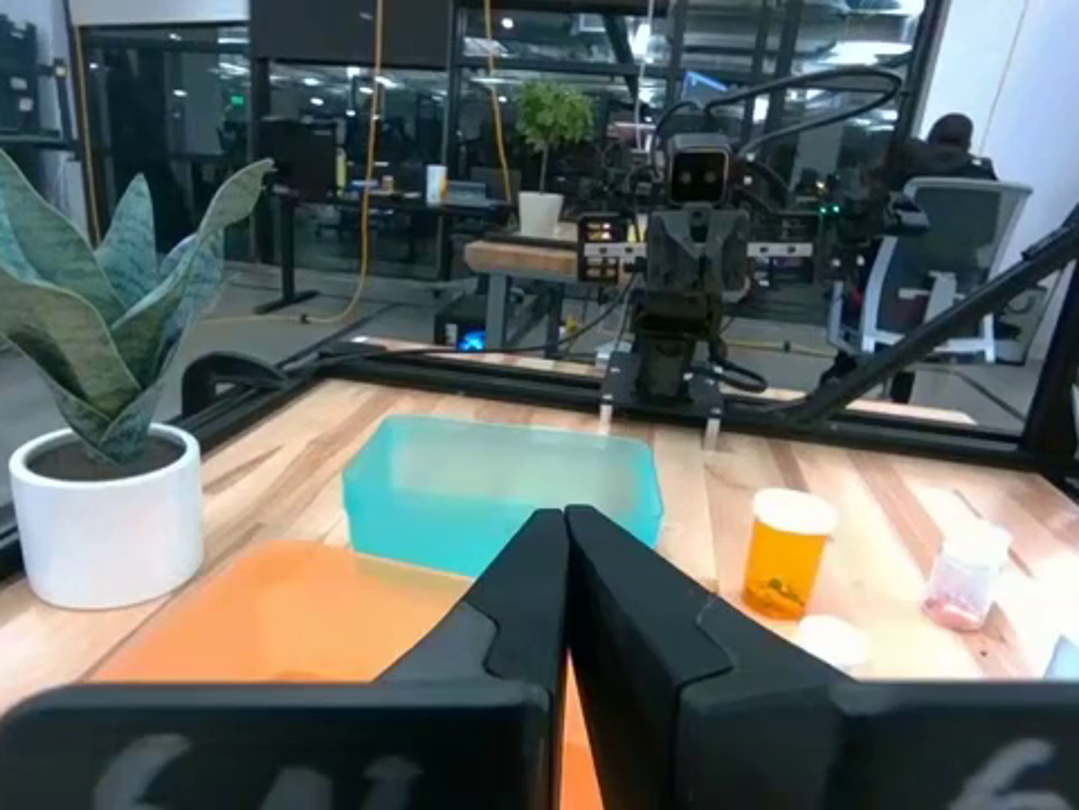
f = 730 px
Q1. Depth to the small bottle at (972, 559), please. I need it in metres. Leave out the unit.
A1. 0.418

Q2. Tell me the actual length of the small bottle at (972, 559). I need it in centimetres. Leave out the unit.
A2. 6.5

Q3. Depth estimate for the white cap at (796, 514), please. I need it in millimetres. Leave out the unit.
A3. 418

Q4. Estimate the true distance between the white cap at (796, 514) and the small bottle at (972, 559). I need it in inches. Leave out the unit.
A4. 4.2

